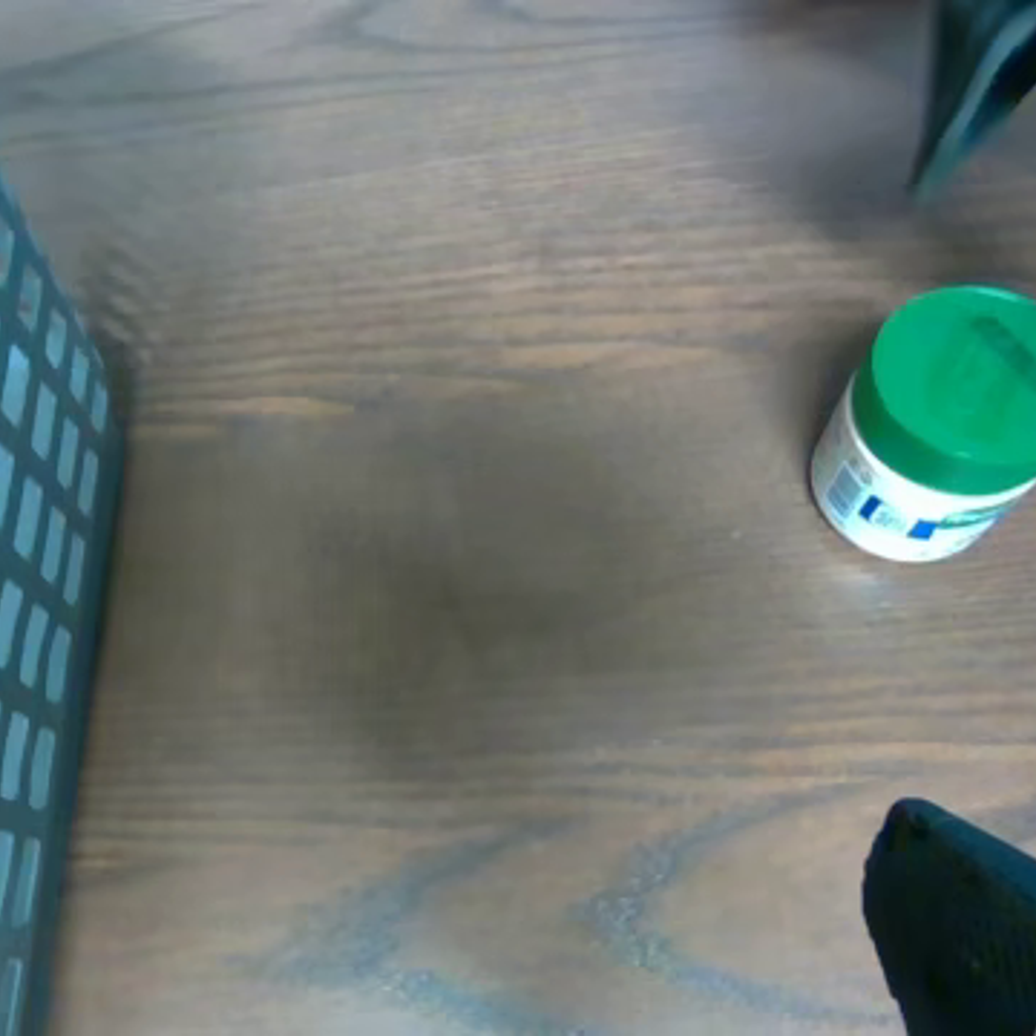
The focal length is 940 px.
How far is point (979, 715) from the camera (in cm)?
32.9
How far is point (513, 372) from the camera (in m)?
0.412
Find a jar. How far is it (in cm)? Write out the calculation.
Position in the image: (965, 404)
Edges: (869, 353), (1026, 493)
Size in the image = sqrt((1026 - 869)^2 + (493 - 353)^2) = 210 px
True size ≈ 6.5 cm
Distance from the camera = focal length * true size / size in the image = 940 * 6.5 / 210 = 29.1 cm
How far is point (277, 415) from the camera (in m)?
0.420
